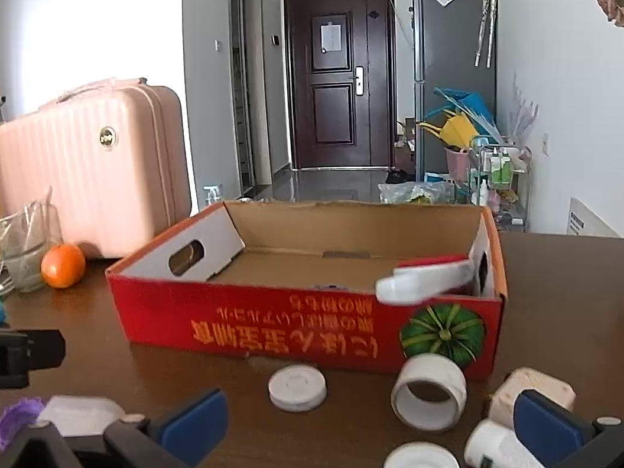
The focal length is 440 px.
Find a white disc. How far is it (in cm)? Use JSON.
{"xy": [297, 387], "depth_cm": 30.2}
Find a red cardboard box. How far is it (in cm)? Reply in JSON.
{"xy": [311, 328], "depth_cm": 31.7}
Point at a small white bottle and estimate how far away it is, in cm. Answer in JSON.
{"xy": [500, 460], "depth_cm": 21.9}
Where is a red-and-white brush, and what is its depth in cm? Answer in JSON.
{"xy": [423, 279], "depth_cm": 25.3}
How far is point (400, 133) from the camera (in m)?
4.502
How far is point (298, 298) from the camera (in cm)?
30.5
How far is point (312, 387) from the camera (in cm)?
30.1
